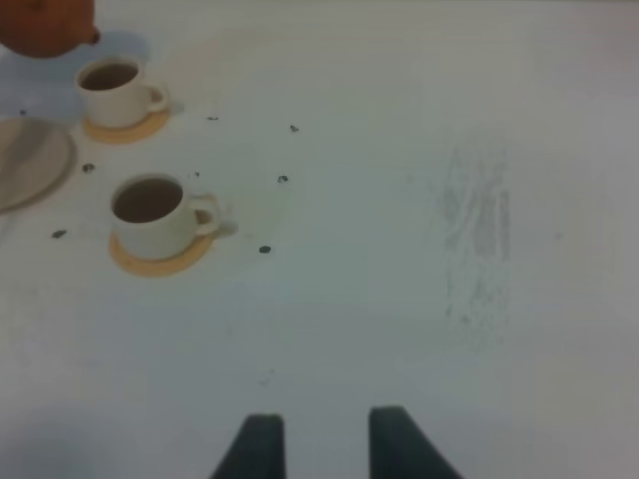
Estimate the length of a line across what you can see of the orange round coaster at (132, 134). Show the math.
True size ≈ 6.3 cm
Edges: (86, 132), (163, 125)
Apparent size = √((163 - 86)² + (132 - 125)²) = 77 px
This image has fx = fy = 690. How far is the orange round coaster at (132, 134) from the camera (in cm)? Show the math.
Depth = focal length · true size / apparent size = 690 · 6.3 / 77 = 56.5 cm
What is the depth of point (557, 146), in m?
0.526
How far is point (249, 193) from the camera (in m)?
0.520
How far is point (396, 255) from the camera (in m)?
0.467
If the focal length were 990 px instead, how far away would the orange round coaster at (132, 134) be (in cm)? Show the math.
Depth = focal length · true size / apparent size = 990 · 6.3 / 77 = 81.0 cm
